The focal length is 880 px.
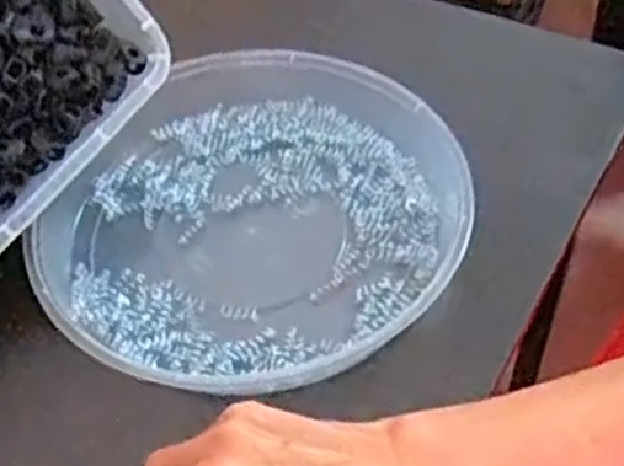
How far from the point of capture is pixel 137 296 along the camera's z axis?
46.7cm

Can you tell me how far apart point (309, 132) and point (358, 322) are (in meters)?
0.141

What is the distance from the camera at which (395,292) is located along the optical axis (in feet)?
1.511

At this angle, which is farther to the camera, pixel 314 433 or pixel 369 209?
pixel 369 209

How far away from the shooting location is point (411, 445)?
0.344 m

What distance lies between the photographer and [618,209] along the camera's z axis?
1.443 metres

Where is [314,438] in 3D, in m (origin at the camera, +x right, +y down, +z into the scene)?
(0.001, 0.078, 0.337)

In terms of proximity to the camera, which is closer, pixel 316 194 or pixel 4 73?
pixel 4 73

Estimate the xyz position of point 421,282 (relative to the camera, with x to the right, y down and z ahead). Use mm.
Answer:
(57, 26, 461)

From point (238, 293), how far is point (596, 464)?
0.663ft

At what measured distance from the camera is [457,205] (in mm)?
462

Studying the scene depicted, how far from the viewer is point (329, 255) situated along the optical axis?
484 mm

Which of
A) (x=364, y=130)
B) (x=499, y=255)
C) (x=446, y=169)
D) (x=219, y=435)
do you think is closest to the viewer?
(x=219, y=435)

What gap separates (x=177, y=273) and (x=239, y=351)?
0.065m

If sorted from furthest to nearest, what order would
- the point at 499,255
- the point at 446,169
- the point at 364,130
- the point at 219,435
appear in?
the point at 499,255
the point at 364,130
the point at 446,169
the point at 219,435

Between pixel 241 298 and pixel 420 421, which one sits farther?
pixel 241 298

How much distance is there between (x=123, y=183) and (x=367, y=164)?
146 mm

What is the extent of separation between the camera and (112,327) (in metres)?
0.453

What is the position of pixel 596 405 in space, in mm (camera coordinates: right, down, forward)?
(109, 66, 347)

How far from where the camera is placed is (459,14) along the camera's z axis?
62.2 cm

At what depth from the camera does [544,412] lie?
0.349 meters

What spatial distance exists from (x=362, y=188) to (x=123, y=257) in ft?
0.468

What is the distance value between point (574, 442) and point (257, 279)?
0.194 meters
